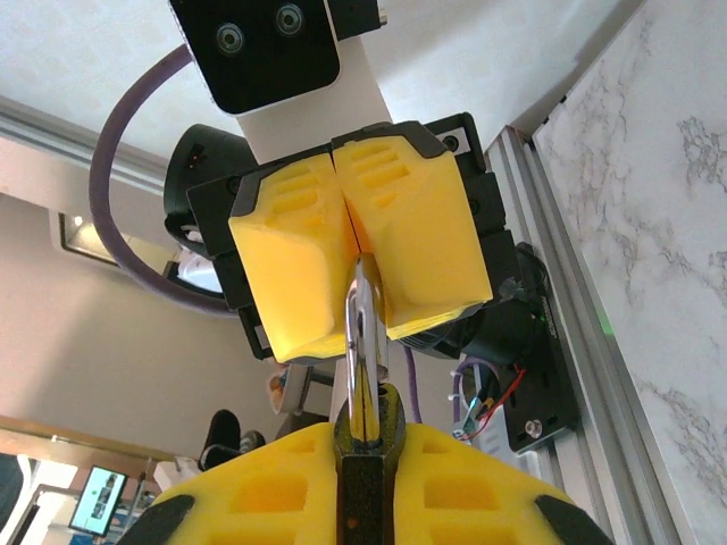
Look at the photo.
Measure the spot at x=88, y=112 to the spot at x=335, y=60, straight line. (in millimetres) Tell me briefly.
Measured point to point, the spot at x=88, y=112 and the spot at x=335, y=60 are 632 millimetres apart.
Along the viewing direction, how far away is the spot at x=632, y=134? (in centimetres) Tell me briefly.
In camera coordinates, the spot at x=632, y=134 has a depth of 37.1 centimetres.
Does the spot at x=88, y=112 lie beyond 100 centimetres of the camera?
no
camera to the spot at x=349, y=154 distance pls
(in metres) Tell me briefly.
The distance from the camera to the spot at x=349, y=154 is 0.116 metres.
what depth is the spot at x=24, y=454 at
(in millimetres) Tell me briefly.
Relative to the camera, the spot at x=24, y=454 sits at a depth of 2801 millimetres.
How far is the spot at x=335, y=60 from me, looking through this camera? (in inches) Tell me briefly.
The distance from the camera to the spot at x=335, y=60 is 5.4 inches.
